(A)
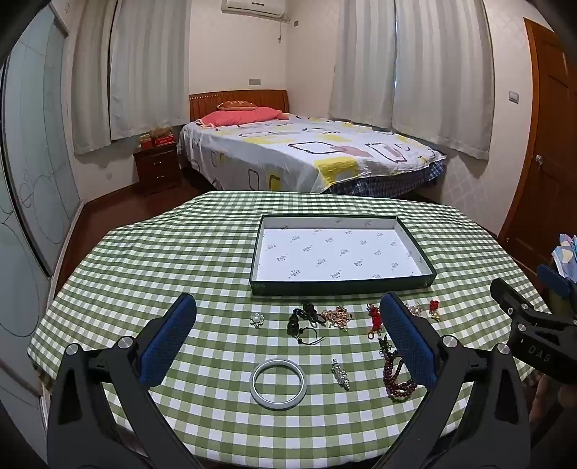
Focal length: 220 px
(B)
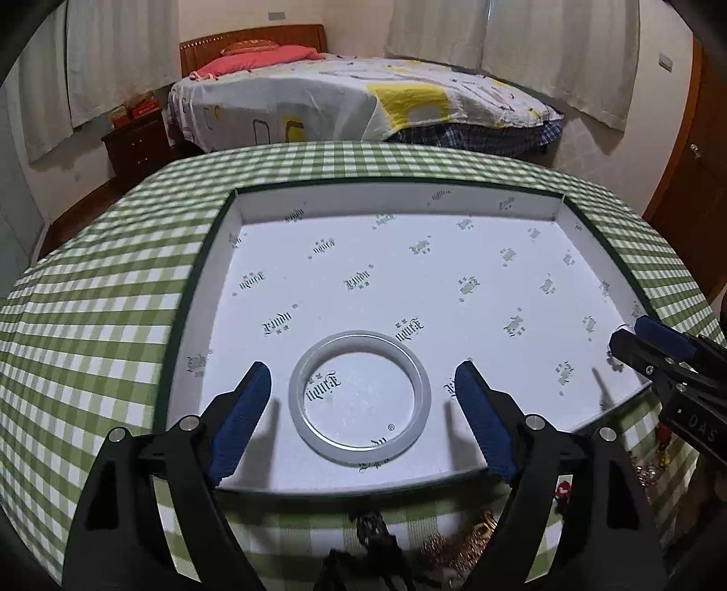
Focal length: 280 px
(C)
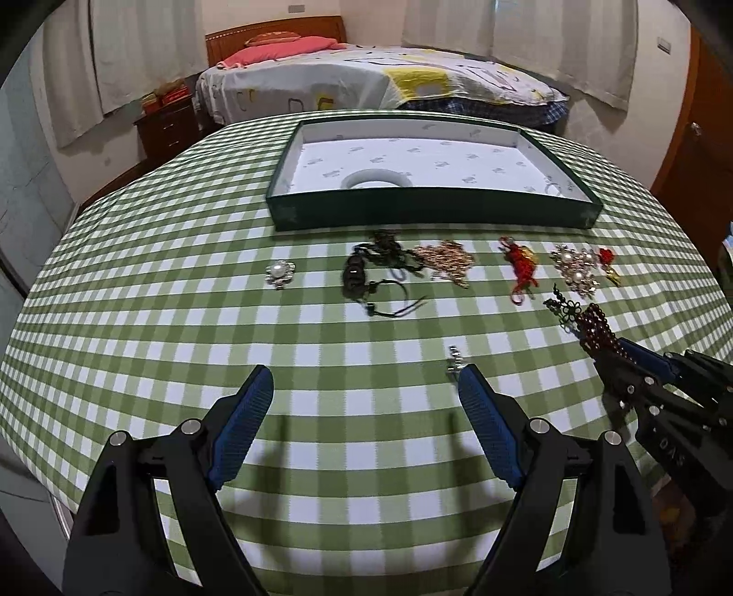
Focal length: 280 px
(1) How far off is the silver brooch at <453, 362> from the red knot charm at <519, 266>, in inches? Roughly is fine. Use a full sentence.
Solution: The segment joining the red knot charm at <519, 266> and the silver brooch at <453, 362> has a length of 4 inches.
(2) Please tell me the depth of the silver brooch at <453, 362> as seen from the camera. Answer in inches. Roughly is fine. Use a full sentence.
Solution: The silver brooch at <453, 362> has a depth from the camera of 6 inches.
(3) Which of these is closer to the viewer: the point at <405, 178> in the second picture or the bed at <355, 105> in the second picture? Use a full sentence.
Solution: Between the point at <405, 178> in the second picture and the bed at <355, 105> in the second picture, the lens is nearest to the point at <405, 178> in the second picture.
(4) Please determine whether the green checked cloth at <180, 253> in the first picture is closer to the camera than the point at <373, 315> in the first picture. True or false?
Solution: false
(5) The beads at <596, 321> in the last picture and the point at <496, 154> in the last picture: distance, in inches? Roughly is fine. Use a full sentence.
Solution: As the crow flies, the beads at <596, 321> in the last picture to the point at <496, 154> in the last picture is 11 inches.
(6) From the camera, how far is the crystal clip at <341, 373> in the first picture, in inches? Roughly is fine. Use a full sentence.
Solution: The picture puts the crystal clip at <341, 373> in the first picture at a depth of 9 inches.
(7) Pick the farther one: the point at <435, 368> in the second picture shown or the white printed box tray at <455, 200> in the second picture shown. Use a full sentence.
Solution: Comparing the point at <435, 368> in the second picture shown with the white printed box tray at <455, 200> in the second picture shown, the object at greater depth is the white printed box tray at <455, 200> in the second picture shown.
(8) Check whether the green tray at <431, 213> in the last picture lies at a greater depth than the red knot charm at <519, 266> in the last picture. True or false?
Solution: true
